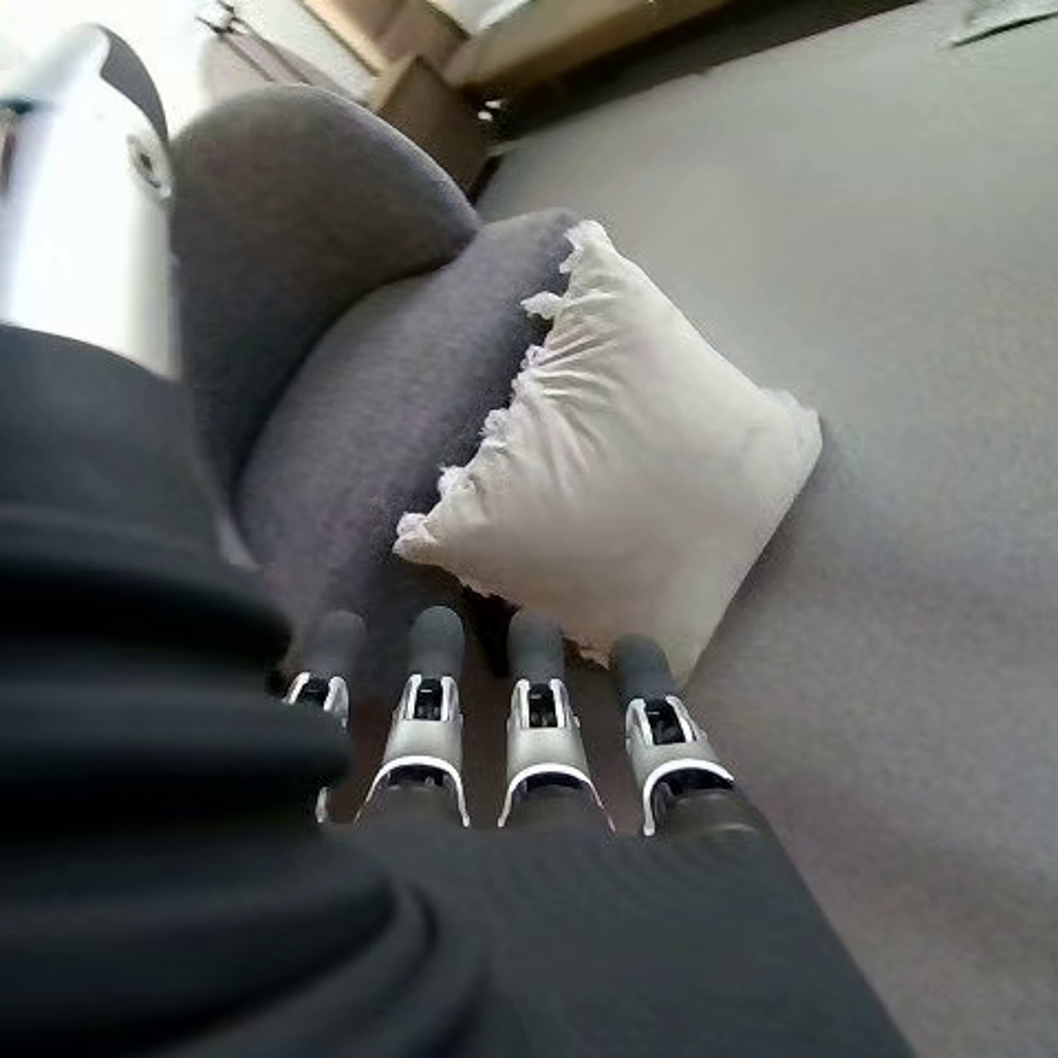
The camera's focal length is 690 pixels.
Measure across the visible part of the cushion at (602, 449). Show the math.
Actual size ≈ 35.5 cm
Edges: (510, 397), (767, 542)
Apparent size = √((767 - 510)² + (542 - 397)²) = 295 px
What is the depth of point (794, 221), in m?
1.17
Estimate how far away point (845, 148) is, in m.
1.17
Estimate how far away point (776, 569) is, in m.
0.87
